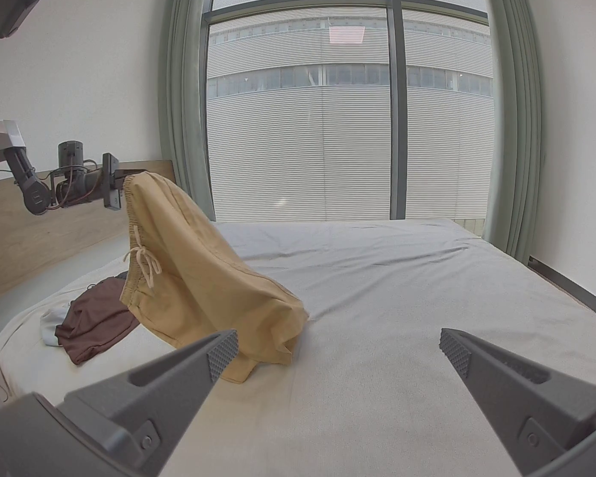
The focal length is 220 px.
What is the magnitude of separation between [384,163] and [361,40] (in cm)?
92.6

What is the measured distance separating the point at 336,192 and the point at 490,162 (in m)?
1.177

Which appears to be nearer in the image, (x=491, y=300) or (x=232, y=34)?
(x=491, y=300)

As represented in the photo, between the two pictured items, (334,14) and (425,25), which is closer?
(425,25)

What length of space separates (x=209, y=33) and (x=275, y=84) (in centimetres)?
78.9

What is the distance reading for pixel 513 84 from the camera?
82.3 centimetres

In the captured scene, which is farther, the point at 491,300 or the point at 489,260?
the point at 489,260

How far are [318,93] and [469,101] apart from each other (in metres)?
1.079

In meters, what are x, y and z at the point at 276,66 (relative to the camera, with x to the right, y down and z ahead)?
(-0.199, -1.212, 1.335)

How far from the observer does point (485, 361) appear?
5.5cm

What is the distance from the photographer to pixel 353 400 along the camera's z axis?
1.088 feet

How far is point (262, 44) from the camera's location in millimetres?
1297

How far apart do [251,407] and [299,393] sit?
9.0 cm

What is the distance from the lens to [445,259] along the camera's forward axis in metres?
0.766

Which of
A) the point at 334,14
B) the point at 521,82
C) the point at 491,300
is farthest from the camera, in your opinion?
the point at 334,14

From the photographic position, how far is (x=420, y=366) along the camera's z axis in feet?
1.182

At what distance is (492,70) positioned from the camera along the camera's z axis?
35.00 inches

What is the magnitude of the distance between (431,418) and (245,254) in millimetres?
893

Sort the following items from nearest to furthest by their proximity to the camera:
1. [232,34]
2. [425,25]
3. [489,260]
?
[489,260]
[425,25]
[232,34]

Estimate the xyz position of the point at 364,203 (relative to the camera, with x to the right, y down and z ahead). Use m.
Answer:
(0.472, -0.249, 1.533)

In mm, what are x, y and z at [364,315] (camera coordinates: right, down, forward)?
(167, 202, 545)

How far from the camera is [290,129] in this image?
4.788 ft

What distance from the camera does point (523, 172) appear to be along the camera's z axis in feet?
3.219
